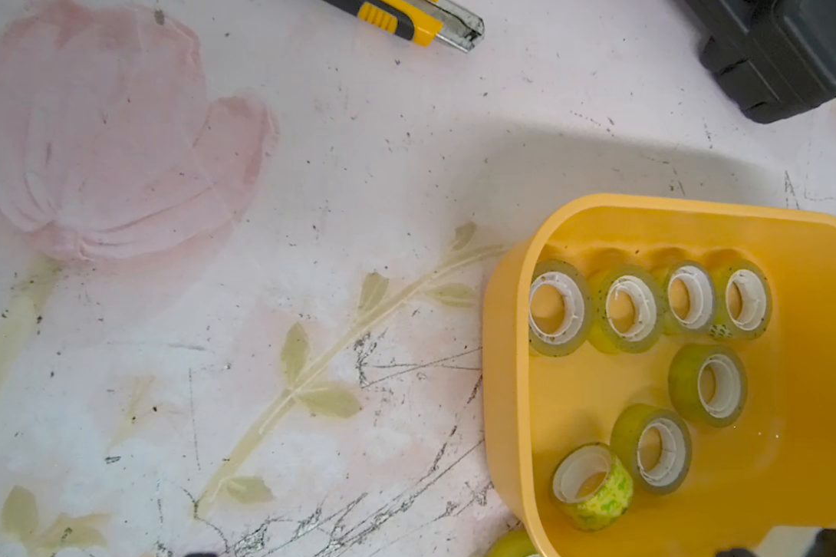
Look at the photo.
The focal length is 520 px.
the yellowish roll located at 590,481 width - 1.5 inches.
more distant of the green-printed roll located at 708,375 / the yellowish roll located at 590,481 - The green-printed roll.
